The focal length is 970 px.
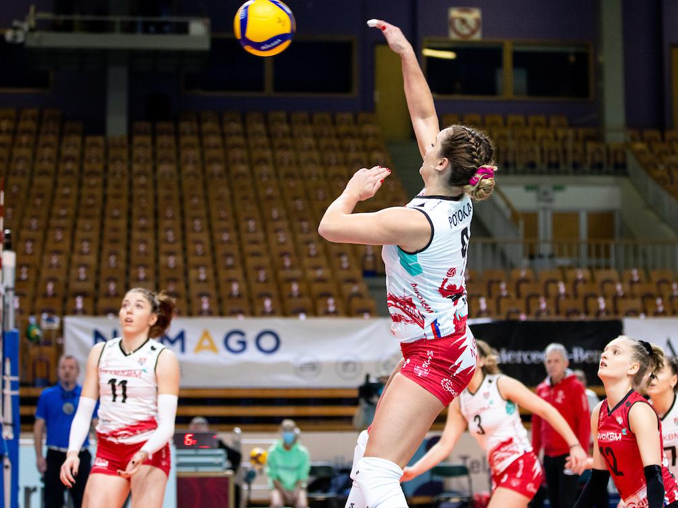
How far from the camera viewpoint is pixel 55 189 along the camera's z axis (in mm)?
17683

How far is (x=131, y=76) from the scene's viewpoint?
22.2 metres

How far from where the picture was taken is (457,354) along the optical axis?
3822 mm

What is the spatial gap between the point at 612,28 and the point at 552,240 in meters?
7.95

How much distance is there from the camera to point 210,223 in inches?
672

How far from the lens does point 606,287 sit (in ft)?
52.6

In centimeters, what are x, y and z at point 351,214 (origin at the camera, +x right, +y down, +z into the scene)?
(5, -14, 355)

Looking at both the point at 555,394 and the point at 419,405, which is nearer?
the point at 419,405

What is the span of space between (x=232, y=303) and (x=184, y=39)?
261 inches

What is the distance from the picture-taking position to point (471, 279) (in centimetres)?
1571

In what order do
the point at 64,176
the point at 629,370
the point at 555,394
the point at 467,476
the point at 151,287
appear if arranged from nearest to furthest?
the point at 629,370 < the point at 555,394 < the point at 467,476 < the point at 151,287 < the point at 64,176

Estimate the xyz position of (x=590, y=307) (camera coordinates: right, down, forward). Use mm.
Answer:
(4037, 856, 15468)

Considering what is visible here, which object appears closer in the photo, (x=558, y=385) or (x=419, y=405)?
(x=419, y=405)

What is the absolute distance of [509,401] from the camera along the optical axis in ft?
21.4

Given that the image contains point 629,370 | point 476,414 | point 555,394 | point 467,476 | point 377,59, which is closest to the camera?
point 629,370

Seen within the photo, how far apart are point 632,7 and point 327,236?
75.0 feet

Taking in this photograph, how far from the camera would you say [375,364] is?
13.2m

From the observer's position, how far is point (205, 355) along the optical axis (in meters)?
13.0

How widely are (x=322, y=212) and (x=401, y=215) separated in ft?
45.8

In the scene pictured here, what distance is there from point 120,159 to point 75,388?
423 inches

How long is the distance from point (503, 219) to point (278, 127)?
16.8ft

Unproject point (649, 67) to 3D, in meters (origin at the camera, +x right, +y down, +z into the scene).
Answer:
(7.77, -4.67, 24.08)

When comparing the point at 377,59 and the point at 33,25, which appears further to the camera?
the point at 377,59
